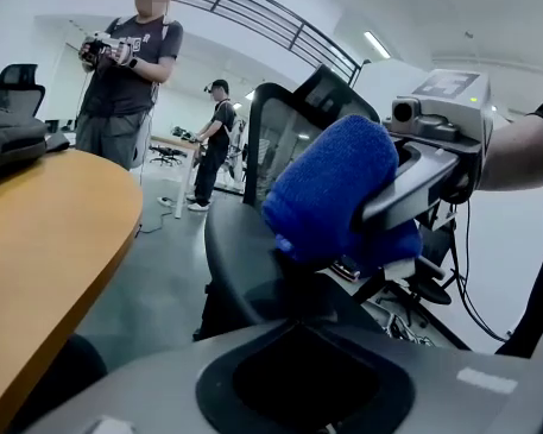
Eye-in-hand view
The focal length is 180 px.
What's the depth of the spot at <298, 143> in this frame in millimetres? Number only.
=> 525
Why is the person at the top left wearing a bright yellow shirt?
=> The shirt that person is wearing is dark, not bright yellow.
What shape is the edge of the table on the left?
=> Rounded and curved
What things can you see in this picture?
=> There are office chairs, a wooden table, a fuzzy blue cloth, a gripper device, cables, a railing and a couple of people standing.
